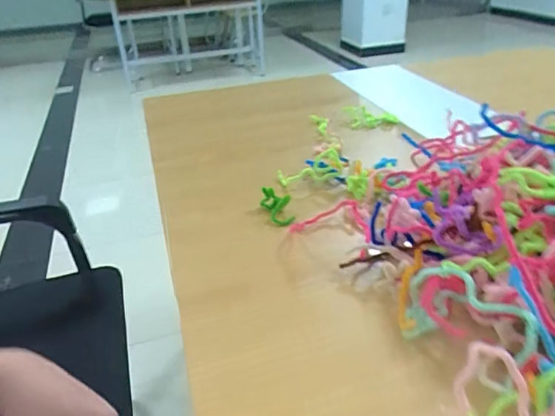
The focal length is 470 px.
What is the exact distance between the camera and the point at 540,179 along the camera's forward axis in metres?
0.481

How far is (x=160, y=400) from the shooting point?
144.2cm

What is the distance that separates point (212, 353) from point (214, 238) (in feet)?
0.687

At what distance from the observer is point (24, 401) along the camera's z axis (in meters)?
0.387

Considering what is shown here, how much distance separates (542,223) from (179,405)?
127.1cm

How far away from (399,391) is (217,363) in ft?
0.558

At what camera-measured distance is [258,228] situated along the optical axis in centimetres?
65.8

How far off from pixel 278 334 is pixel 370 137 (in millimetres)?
567

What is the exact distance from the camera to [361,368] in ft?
1.419

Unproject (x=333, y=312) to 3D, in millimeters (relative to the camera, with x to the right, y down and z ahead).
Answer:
(60, 112, 501)

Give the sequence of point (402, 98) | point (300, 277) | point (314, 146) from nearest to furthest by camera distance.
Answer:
point (300, 277) → point (314, 146) → point (402, 98)

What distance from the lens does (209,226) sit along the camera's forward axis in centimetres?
67.8

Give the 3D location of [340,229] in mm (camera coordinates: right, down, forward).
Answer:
(86, 29, 645)

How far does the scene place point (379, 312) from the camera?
49.5 cm

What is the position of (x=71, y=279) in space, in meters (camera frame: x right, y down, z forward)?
(-0.514, 0.178, 1.168)

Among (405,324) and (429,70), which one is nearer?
(405,324)

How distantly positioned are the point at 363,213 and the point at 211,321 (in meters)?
0.271

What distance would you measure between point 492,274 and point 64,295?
1040mm

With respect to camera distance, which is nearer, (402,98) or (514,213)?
(514,213)

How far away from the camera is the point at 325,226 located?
0.652 meters

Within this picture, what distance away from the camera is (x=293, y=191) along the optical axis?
73.8 centimetres

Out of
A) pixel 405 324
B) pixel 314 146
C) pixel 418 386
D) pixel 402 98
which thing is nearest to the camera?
pixel 418 386
